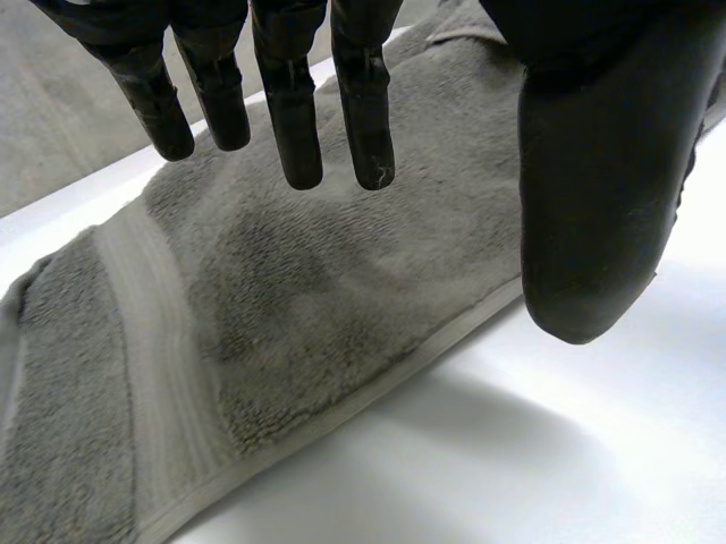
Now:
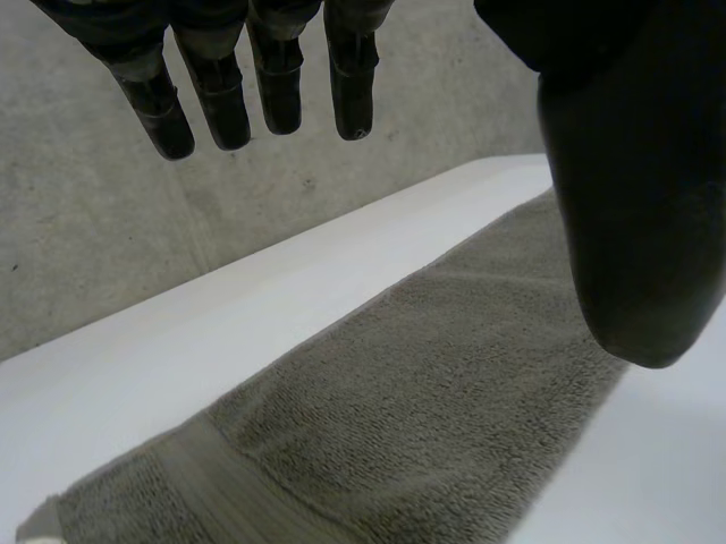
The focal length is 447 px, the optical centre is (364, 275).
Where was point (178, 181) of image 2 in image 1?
[30, 70]
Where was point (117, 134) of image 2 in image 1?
out of view
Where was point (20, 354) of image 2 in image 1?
out of view
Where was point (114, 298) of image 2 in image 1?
out of view
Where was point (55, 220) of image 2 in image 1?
out of view
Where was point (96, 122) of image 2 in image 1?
out of view
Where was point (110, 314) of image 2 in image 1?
out of view
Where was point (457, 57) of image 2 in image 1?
out of view
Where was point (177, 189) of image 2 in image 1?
[31, 80]
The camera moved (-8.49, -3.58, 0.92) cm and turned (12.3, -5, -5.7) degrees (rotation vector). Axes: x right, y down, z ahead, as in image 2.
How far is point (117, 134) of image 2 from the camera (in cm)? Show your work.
Match in image 1: out of view, so can't triangulate
Depth: about 57.8 cm
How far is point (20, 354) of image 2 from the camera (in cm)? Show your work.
Match in image 1: out of view, so can't triangulate
Depth: about 54.5 cm
